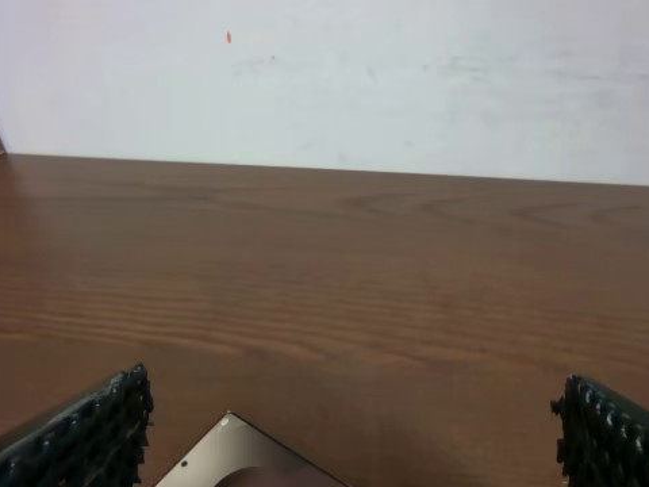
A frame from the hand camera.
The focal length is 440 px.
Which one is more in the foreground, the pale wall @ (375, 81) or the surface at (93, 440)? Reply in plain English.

Closer: the surface at (93, 440)

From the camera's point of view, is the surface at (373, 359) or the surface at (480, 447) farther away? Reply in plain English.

The surface at (373, 359) lies farther out.

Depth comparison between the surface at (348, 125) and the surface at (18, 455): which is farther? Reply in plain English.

The surface at (348, 125) is the more distant one.

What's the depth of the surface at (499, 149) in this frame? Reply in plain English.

About 57.2 cm from the camera.

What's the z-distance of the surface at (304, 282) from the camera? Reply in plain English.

I'd estimate 40.0 cm.

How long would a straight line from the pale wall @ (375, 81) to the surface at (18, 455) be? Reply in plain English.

I'd say 54.5 cm.

